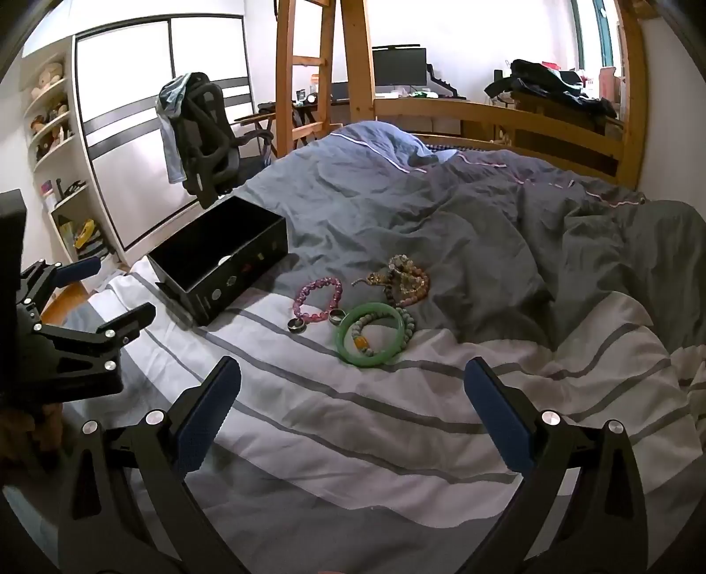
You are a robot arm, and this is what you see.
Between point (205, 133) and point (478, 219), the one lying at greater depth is point (205, 133).
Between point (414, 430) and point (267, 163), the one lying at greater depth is point (267, 163).
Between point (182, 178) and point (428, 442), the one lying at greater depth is point (182, 178).
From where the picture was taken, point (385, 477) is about 0.171 m away.
